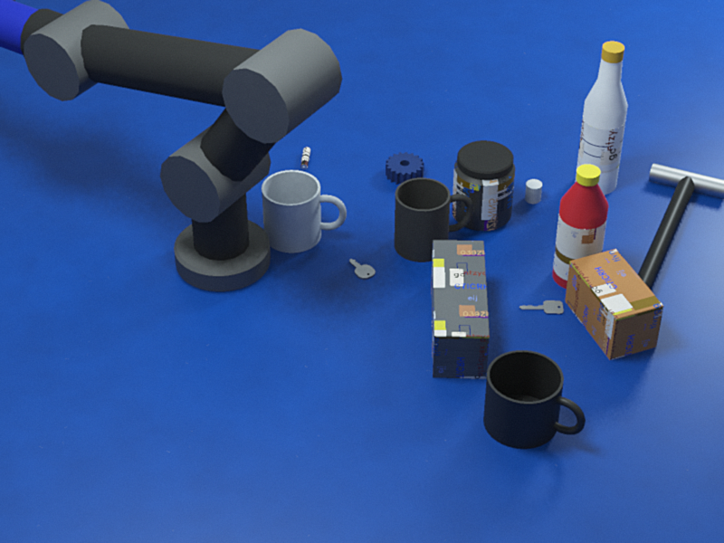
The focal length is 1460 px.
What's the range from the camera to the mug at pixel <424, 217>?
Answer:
1.95 metres
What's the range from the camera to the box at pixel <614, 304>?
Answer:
1.82 metres
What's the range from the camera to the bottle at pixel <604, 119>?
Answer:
2.03 metres
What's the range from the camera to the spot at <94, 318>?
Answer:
1.91 metres
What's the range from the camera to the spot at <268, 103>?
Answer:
1.69 metres
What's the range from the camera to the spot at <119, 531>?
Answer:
1.63 metres
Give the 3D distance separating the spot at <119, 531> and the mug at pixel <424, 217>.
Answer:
0.60 metres
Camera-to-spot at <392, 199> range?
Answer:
2.11 metres
